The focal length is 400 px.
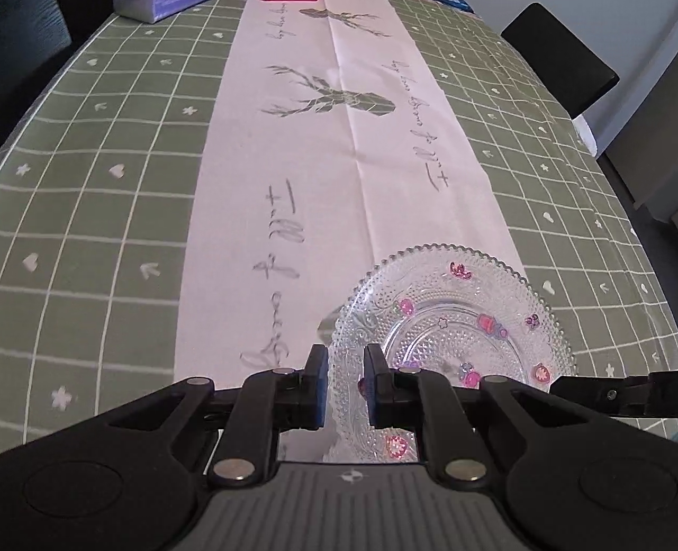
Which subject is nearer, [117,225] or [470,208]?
[117,225]

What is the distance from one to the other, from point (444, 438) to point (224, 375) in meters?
0.189

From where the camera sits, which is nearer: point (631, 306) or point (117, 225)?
point (117, 225)

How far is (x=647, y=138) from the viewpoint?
1.972 metres

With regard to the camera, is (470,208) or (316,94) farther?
(316,94)

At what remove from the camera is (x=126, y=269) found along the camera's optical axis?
0.822 feet

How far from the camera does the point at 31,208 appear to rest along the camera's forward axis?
9.81 inches

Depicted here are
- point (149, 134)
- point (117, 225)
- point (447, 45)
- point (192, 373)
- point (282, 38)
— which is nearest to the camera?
point (192, 373)

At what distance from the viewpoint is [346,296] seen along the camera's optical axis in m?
0.286

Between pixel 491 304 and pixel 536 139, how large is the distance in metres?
0.431

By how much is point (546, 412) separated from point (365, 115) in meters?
0.403

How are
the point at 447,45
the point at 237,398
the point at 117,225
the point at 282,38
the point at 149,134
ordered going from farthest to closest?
the point at 447,45
the point at 282,38
the point at 149,134
the point at 117,225
the point at 237,398

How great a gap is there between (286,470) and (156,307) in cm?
21.4

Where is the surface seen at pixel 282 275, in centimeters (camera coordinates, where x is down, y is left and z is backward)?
(0.0, 4.0, -28.3)

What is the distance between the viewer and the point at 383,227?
0.332 meters

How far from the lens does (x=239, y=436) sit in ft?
0.234

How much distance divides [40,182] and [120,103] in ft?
0.417

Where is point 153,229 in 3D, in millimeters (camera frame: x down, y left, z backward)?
(-34, 140, -274)

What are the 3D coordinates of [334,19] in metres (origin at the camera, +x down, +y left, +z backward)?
(-0.434, 0.011, -0.570)

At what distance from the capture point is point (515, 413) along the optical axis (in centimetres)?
7.6

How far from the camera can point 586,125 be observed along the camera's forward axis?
1.006 m

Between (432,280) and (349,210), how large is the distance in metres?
0.144

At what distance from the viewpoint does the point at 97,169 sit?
0.941 feet
